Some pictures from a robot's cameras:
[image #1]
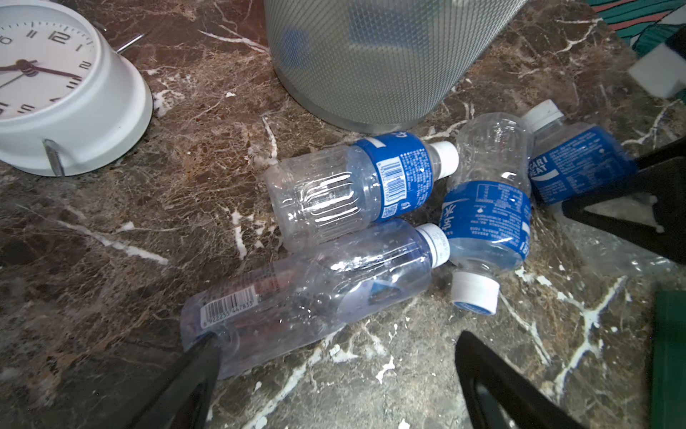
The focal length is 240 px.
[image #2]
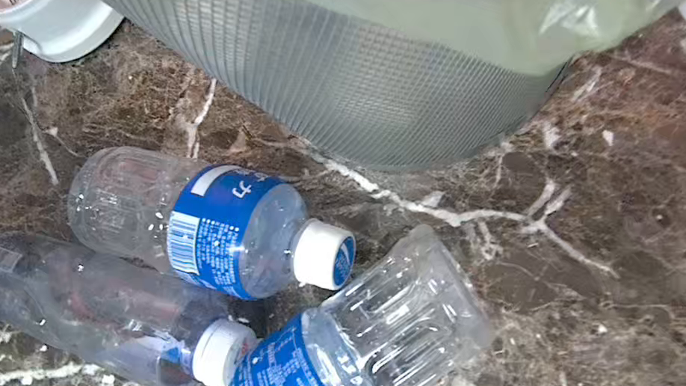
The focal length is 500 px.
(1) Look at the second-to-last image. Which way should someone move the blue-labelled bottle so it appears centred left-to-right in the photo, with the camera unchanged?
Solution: left
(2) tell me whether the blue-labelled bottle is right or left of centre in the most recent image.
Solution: left
